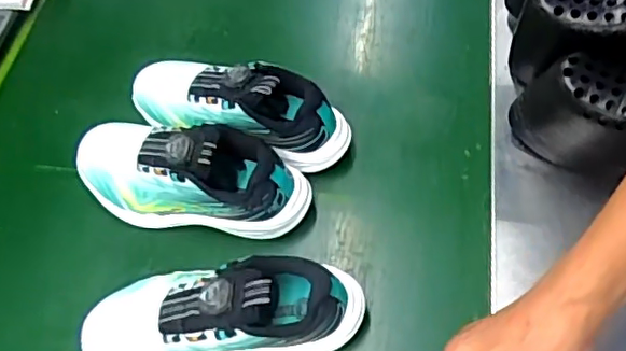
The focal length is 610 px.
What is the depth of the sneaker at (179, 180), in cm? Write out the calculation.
Edges: (76, 167), (312, 190)
True size across the line of sight ≈ 22.6 cm
Size in pixels = √((312 − 76)² + (190 − 167)²) = 237 px
Distance = focal length × true size / size in pixels = 610 × 22.6 / 237 = 58.2 cm
